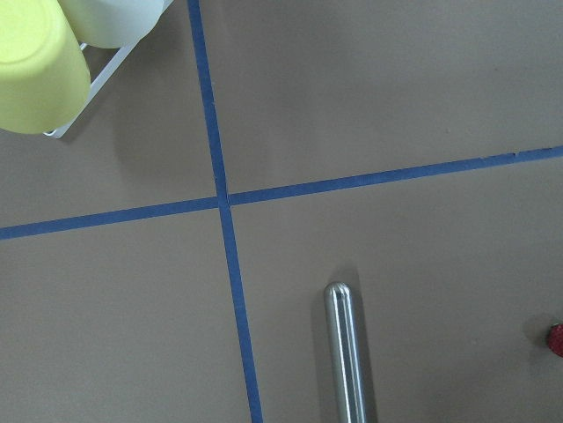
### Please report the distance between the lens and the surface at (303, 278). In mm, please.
~359 millimeters

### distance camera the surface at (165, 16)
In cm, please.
~34.5 centimeters

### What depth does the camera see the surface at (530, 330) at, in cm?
~37.4 centimeters

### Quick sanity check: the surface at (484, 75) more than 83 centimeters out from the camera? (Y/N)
N

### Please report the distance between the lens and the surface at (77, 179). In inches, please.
~13.5 inches

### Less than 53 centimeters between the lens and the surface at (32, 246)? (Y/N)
Y

